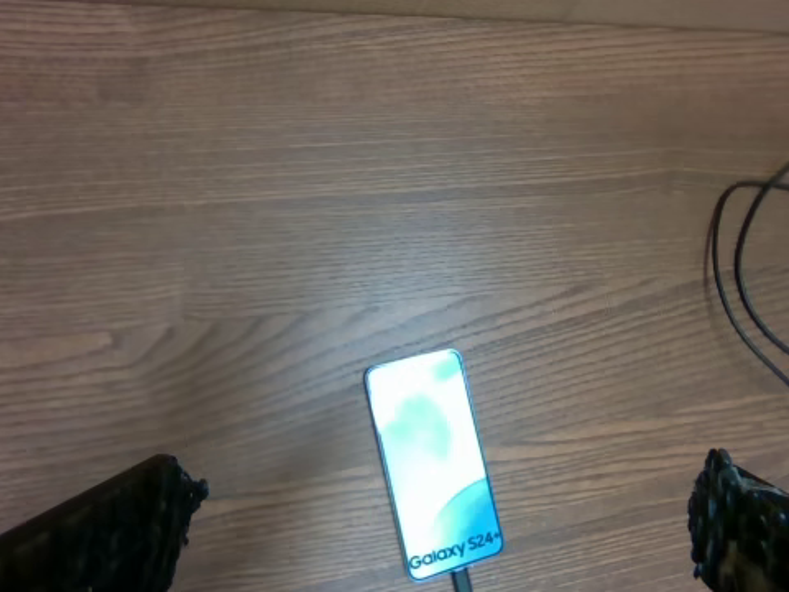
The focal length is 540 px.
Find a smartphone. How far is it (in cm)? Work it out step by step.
Position in the image: (444, 510)
Edges: (386, 475), (482, 453)
Size in pixels = √((482 - 386)² + (475 - 453)²) = 98 px
Physical size ≈ 7.4 cm
Depth = focal length · physical size / size in pixels = 540 · 7.4 / 98 = 40.8 cm
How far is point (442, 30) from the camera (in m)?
0.47
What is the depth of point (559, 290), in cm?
46.0
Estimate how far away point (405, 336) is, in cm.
41.9
